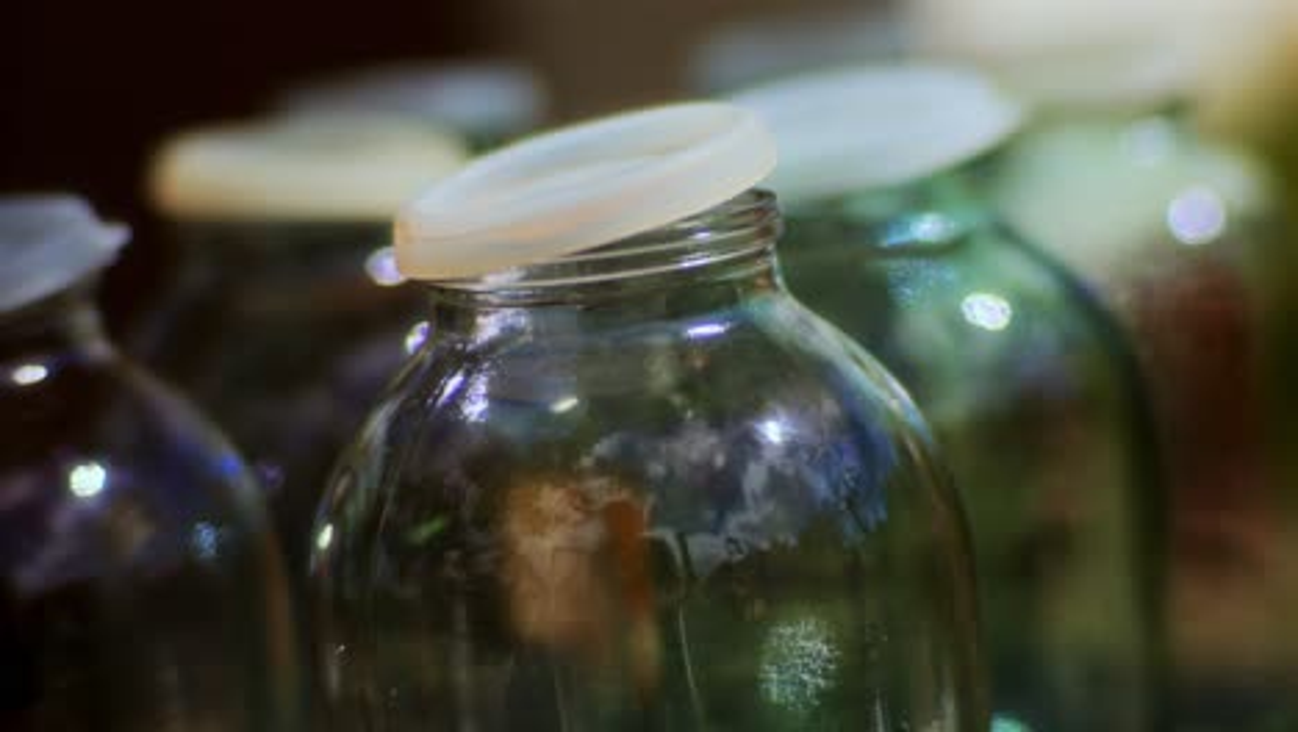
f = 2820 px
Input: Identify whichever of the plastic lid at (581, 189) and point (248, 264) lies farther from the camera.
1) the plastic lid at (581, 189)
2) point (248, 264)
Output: 2
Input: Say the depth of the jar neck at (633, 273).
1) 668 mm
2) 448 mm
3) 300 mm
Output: 1
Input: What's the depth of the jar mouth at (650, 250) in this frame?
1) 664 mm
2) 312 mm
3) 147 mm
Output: 1
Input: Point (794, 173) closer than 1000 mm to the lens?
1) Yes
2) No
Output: 1
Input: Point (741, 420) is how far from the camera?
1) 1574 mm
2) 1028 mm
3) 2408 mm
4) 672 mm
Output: 4
